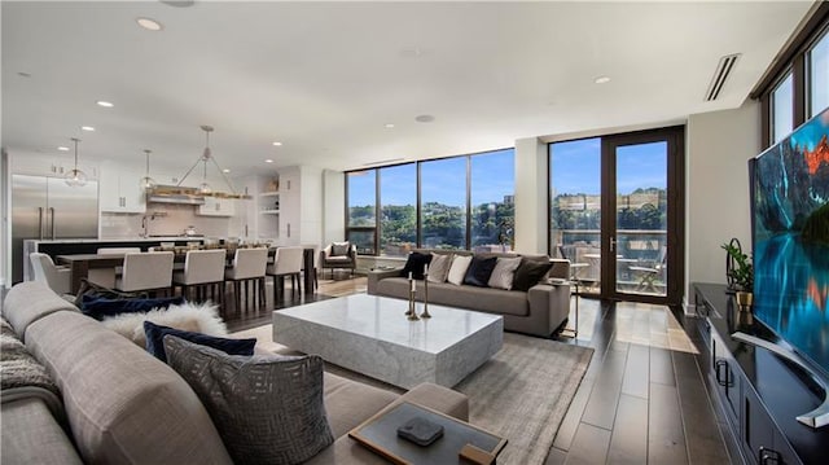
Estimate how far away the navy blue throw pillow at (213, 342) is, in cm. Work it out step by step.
Endpoints: (145, 337), (254, 354)
True size: about 37.5 cm
Apparent size = sqrt((254 - 145)^2 + (354 - 337)^2) = 110 px
Focal length: about 360 px
Depth = focal length * true size / apparent size = 360 * 37.5 / 110 = 122.7 cm
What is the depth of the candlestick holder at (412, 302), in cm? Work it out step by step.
Endpoints: (411, 287), (415, 320)
True size: about 29.3 cm
Apparent size = sqrt((415 - 411)^2 + (320 - 287)^2) = 33 px
Depth = focal length * true size / apparent size = 360 * 29.3 / 33 = 319.6 cm
